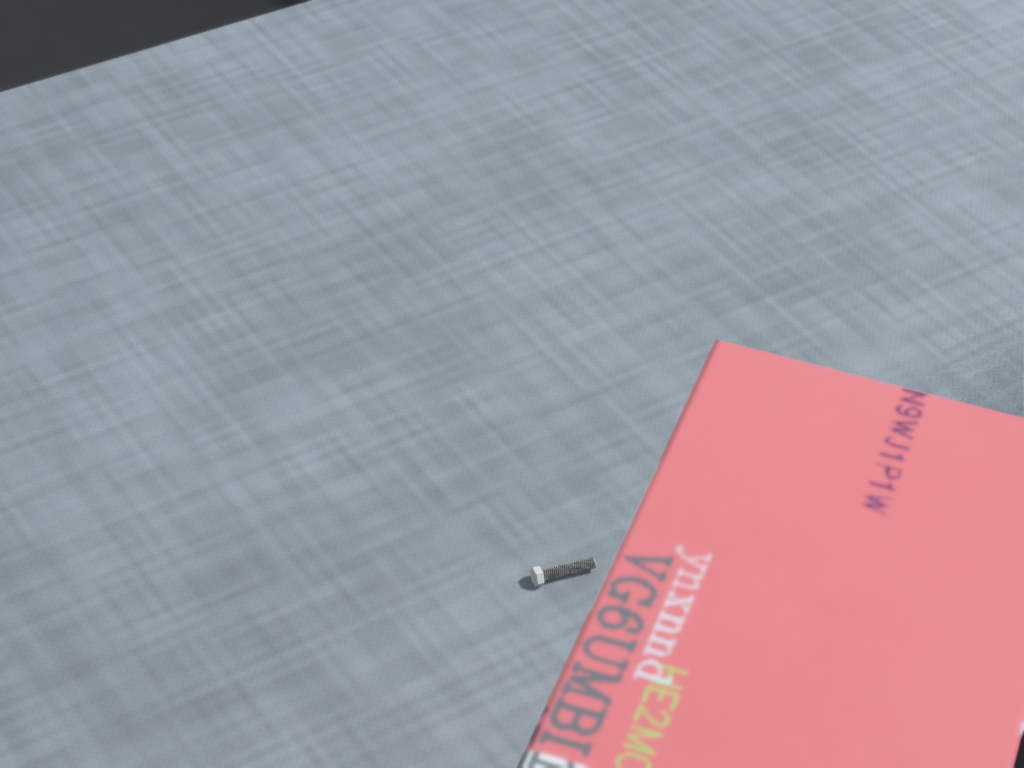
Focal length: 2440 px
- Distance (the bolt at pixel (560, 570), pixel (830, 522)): 31.3cm.
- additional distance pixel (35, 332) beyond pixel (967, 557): 38.3cm.
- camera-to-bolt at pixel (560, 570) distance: 64.0cm.
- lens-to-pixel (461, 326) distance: 72.0cm.
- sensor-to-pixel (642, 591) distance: 31.8cm.
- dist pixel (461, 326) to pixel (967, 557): 40.4cm.
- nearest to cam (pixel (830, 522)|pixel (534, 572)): Pixel (830, 522).
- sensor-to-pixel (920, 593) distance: 32.0cm.
